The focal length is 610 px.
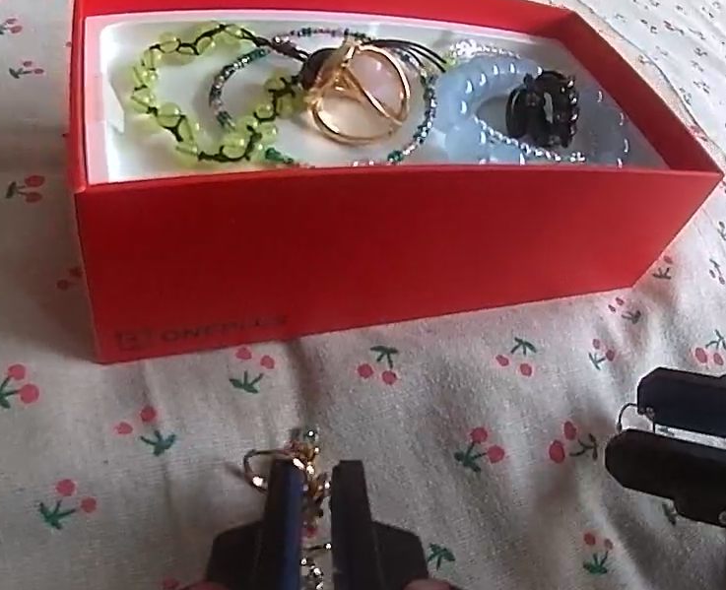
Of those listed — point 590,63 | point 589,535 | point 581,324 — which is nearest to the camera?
point 589,535

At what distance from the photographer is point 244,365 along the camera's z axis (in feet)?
0.472

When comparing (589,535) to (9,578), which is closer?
(9,578)

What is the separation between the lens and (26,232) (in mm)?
141

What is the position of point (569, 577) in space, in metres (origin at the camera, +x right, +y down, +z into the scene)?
(0.052, 0.068, 0.132)

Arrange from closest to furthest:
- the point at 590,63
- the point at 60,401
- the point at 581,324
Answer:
1. the point at 60,401
2. the point at 581,324
3. the point at 590,63

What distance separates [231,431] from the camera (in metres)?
0.132

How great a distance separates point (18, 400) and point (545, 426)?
13.1 centimetres

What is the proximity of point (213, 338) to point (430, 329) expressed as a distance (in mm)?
59

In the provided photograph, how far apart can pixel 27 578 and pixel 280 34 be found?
0.155m

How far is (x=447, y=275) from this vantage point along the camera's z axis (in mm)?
151

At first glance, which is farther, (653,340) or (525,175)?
(653,340)

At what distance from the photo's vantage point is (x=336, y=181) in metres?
0.111

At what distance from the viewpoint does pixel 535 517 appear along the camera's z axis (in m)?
0.139

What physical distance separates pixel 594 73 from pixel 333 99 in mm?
109

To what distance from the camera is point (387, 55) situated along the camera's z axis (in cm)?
15.2

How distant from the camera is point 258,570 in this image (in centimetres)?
8.2

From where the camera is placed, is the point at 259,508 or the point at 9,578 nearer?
the point at 9,578

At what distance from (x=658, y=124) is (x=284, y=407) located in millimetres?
150

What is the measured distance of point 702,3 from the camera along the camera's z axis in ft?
1.438

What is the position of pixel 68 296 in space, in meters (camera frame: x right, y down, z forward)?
(-0.072, 0.000, 0.136)

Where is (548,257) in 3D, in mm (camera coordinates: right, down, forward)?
(51, -11, 161)

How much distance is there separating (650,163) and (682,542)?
0.115 m
